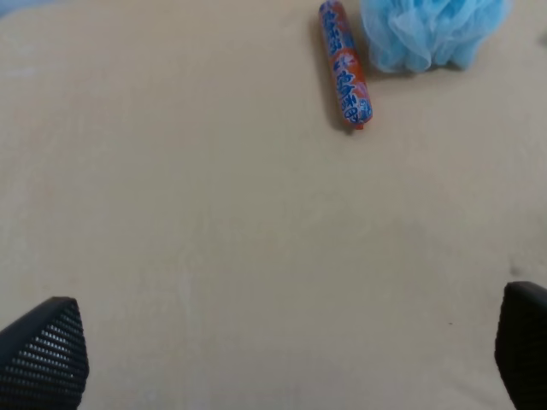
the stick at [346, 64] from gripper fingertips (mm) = 396
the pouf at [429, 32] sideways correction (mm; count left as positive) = -133
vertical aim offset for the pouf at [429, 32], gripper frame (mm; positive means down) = -30
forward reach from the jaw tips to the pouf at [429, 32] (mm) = 373
